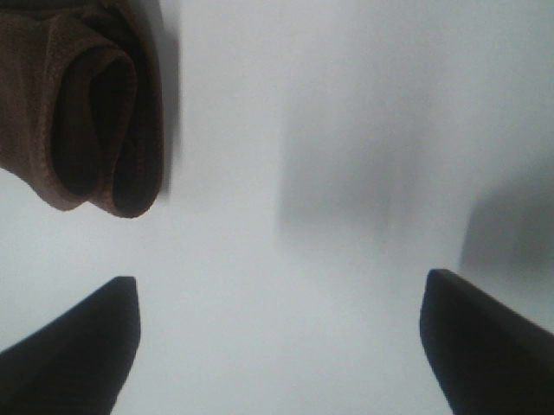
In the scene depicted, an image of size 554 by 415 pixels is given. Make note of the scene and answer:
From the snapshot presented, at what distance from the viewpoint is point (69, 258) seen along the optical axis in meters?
0.239

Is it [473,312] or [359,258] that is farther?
[359,258]

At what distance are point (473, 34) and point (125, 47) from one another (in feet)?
0.401

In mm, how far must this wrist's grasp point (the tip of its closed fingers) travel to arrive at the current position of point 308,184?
52

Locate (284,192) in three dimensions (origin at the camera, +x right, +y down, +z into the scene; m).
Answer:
(0.003, 0.000, 0.163)

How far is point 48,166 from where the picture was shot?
15.2cm

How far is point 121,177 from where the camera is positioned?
175mm

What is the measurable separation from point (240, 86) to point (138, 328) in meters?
0.091

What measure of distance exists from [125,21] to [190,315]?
0.130 metres

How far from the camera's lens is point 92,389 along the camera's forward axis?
0.092 meters

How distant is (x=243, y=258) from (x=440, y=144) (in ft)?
0.296

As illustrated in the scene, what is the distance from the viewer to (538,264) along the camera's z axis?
0.129 metres

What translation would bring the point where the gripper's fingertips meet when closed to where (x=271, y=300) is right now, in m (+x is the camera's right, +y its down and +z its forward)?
(-0.003, 0.013, 0.059)

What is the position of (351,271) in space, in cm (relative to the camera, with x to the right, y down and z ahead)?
(2.7, 2.9, 15.8)

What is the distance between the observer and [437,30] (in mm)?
126

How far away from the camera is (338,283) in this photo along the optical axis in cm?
16.2

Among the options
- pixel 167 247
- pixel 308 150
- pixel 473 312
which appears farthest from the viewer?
pixel 167 247

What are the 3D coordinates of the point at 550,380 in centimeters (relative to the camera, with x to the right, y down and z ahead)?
(4.3, 3.0, 6.9)

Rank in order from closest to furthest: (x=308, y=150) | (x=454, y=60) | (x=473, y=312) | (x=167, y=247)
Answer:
(x=473, y=312) → (x=454, y=60) → (x=308, y=150) → (x=167, y=247)

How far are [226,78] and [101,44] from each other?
4.4 cm

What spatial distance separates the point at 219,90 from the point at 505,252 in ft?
0.370

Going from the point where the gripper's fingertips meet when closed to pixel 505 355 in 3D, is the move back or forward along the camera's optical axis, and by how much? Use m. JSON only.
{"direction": "back", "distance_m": 0.038}

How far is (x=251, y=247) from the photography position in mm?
178

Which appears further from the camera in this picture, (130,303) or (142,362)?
(142,362)

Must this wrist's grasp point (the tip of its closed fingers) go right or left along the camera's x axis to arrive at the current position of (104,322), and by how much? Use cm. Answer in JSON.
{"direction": "left", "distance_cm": 3.9}

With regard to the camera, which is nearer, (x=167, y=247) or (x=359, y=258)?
(x=359, y=258)

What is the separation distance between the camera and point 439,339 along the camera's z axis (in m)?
0.110
